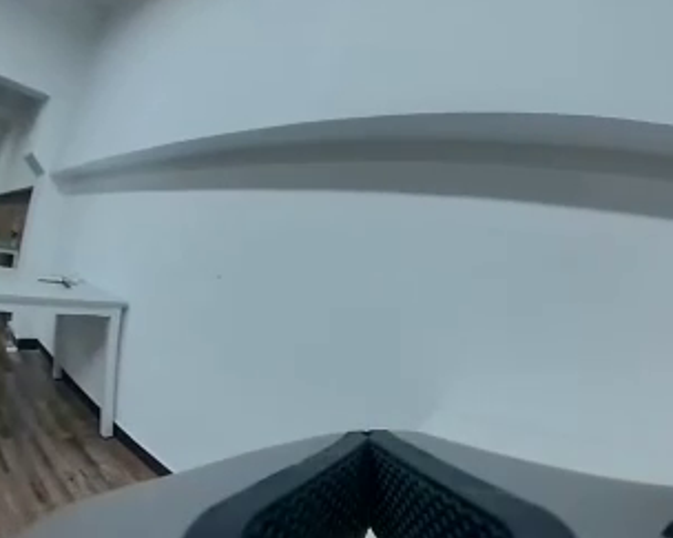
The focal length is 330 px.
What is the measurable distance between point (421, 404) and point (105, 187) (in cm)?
234.0

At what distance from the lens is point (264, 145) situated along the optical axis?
121.4 cm

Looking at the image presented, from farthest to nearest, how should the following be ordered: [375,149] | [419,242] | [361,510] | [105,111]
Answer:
[105,111] > [375,149] > [419,242] > [361,510]

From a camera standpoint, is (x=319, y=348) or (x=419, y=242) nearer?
(x=419, y=242)

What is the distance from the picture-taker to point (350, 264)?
1.01m

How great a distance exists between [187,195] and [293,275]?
2.511 ft

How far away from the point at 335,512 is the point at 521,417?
0.83 meters

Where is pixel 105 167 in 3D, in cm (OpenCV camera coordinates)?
(-152.1, -66.3, 193.4)

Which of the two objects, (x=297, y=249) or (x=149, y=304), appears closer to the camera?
(x=297, y=249)

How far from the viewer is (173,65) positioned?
1500 mm

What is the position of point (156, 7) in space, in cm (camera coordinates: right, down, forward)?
(-129.3, -181.6, 185.8)

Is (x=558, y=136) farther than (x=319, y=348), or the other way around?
(x=319, y=348)

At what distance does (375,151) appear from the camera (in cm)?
102.8

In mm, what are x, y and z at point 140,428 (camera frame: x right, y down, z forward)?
(-1009, 805, 1497)

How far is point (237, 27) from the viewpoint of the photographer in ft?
4.17

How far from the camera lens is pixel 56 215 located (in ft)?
8.07

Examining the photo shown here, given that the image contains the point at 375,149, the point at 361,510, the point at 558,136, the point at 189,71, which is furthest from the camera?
the point at 189,71

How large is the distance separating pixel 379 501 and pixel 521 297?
80.2cm

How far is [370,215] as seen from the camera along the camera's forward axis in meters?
1.00

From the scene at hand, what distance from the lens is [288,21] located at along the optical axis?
110.8cm

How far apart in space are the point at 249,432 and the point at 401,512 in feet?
4.02

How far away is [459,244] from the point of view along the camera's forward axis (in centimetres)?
85.7

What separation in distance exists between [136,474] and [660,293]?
6.908ft
